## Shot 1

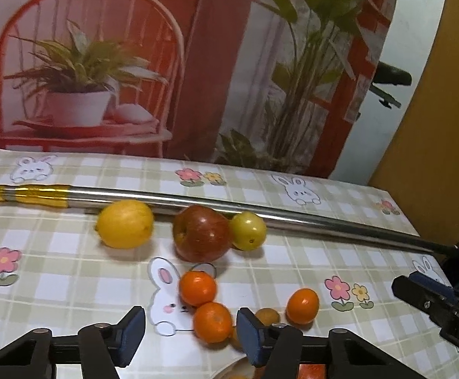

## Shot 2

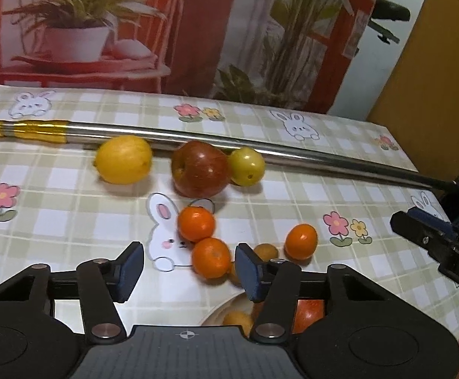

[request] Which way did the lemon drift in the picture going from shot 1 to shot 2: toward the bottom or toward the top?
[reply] toward the top
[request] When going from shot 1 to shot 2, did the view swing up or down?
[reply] down
